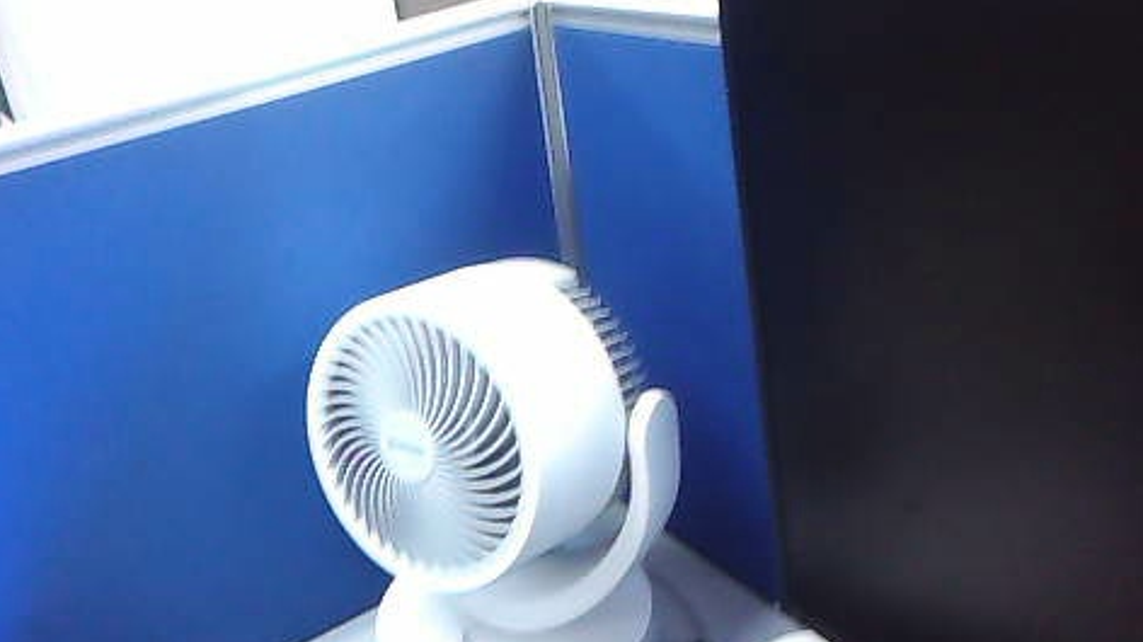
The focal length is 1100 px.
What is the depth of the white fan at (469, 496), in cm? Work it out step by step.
Physical size ≈ 21.6 cm
Endpoints: (355, 537), (677, 424)
Apparent size = √((677 - 355)² + (537 - 424)²) = 341 px
Depth = focal length × physical size / apparent size = 1100 × 21.6 / 341 = 69.7 cm
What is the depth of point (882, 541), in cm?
48.6
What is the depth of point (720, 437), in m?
0.756
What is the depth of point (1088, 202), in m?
0.337
